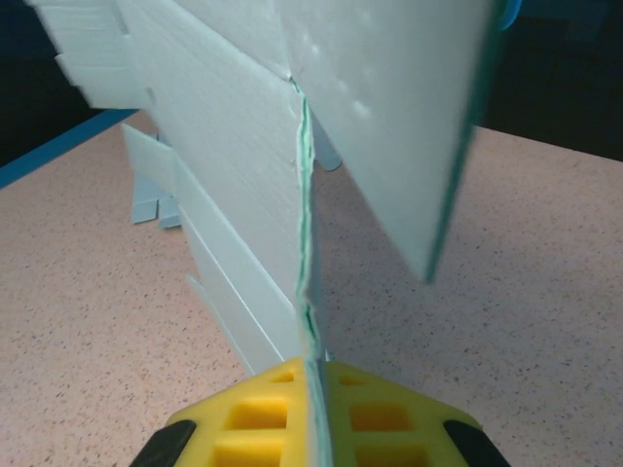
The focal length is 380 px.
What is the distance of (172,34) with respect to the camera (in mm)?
139

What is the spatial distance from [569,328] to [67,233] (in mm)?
618

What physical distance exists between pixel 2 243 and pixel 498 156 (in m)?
0.71

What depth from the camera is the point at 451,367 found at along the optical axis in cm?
35.2

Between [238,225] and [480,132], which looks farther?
[480,132]

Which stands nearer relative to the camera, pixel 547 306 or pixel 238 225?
pixel 238 225

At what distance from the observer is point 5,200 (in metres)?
0.59

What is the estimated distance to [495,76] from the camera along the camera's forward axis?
549mm

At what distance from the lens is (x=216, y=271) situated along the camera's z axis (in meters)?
0.23

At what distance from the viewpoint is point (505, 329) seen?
1.222 ft

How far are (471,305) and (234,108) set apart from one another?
35.1 centimetres

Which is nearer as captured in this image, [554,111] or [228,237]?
[228,237]

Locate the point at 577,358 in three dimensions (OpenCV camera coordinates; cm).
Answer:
(24.4, 11.2, 34.7)

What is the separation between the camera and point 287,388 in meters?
0.07

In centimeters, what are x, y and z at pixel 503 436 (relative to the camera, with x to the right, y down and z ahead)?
(15.7, 16.3, 30.9)

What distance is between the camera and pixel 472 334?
0.37 m

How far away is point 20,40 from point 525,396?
879mm

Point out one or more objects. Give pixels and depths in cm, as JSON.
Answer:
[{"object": "blank", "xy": [234, 136], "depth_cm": 12.8}, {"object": "held sheet", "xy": [156, 205], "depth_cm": 54.6}]
